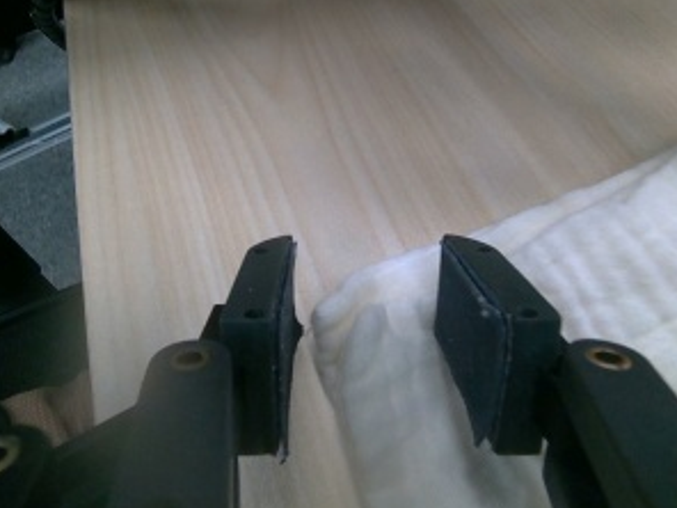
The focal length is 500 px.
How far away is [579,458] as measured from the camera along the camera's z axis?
6.3cm

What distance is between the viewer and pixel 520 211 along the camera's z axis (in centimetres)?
12.5

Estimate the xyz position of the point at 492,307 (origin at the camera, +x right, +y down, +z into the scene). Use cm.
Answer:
(2.3, 0.8, 7.4)

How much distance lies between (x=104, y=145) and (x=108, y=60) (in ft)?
0.145

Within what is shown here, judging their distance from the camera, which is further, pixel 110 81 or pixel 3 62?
pixel 3 62

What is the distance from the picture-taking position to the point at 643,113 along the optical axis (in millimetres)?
131

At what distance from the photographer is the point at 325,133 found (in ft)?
0.486

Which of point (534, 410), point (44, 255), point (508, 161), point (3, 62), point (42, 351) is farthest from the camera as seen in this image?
point (3, 62)

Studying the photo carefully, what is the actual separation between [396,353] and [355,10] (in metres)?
0.123

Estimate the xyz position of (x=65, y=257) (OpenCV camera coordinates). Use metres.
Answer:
(-0.589, 0.007, 1.047)

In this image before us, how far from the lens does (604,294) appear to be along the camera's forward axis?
0.365ft

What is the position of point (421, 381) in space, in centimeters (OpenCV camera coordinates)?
(1.8, 2.8, 10.9)

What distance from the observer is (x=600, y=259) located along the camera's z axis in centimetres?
11.5

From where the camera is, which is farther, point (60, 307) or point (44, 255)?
point (44, 255)

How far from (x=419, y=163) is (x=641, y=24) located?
0.257 ft

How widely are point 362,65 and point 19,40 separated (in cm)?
174.1

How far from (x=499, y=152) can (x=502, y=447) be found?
0.274 ft

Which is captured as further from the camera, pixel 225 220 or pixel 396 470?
pixel 225 220

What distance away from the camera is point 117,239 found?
0.144 meters

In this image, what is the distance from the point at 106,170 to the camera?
15.8cm

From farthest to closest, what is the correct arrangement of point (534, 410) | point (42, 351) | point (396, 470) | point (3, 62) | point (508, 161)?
1. point (3, 62)
2. point (42, 351)
3. point (508, 161)
4. point (396, 470)
5. point (534, 410)

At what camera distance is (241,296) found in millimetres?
79

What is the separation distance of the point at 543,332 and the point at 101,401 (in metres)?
0.102
